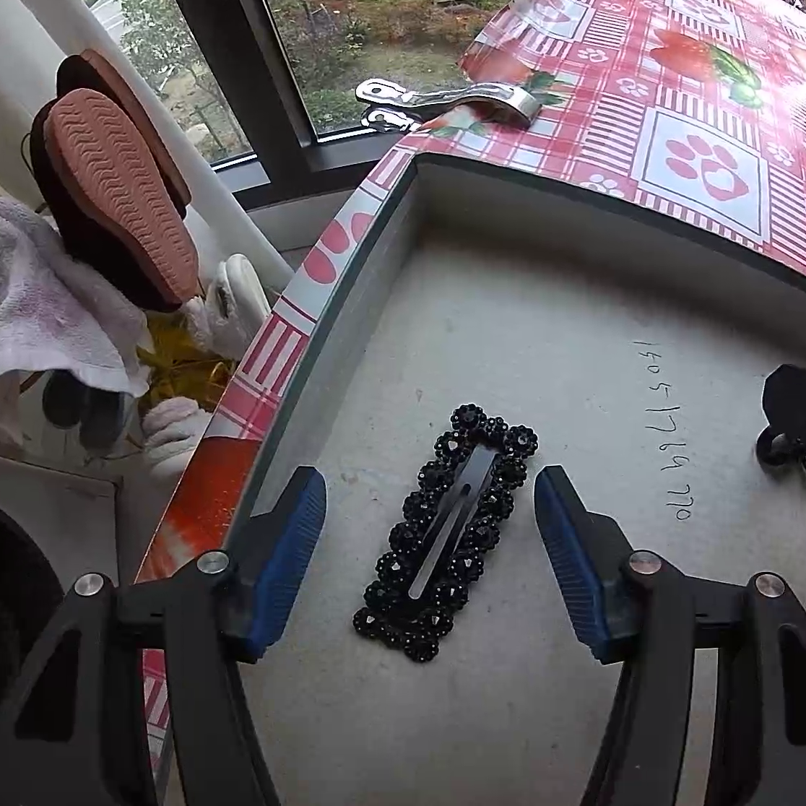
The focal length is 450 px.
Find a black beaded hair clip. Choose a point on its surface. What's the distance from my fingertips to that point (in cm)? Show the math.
Where the fingertips would meet: at (428, 477), depth ≈ 13.1 cm
Black beaded hair clip: at (462, 494), depth ≈ 12.9 cm
Forward = object depth − fingertip depth = 12.9 − 13.1 = -0.2 cm
Right of the fingertips ≈ 1.0 cm
Down from the fingertips ≈ 0.5 cm
Straight-line distance = √(forward² + right² + down²) = √((-0.2)² + 1.0² + 0.5²) = 1.1 cm
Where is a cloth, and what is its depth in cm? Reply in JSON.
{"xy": [53, 321], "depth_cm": 26.1}
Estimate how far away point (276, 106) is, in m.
0.544
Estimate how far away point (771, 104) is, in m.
0.197
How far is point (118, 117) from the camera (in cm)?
25.3
